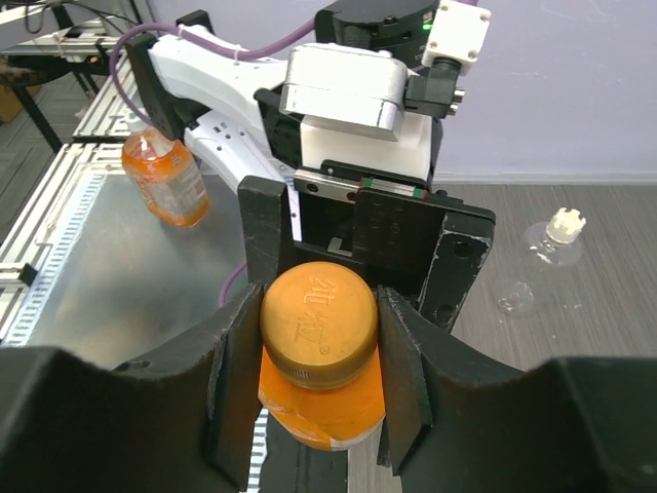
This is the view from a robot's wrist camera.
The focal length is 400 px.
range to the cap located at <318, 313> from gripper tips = 23 millimetres
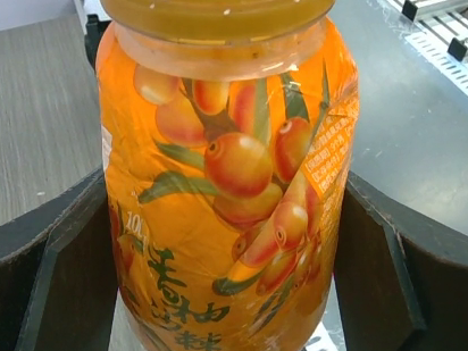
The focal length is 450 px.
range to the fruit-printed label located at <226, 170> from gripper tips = 76 millimetres
